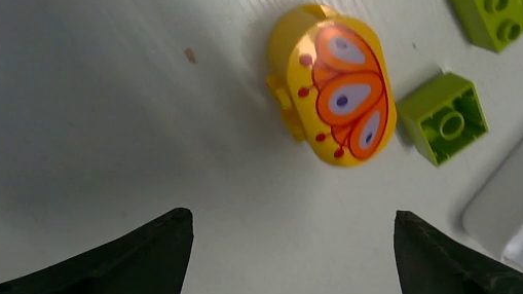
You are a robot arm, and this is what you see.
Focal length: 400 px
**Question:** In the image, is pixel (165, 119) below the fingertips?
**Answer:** no

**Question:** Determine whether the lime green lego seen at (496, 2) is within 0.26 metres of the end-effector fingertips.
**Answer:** yes

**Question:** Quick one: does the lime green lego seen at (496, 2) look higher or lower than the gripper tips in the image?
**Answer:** higher

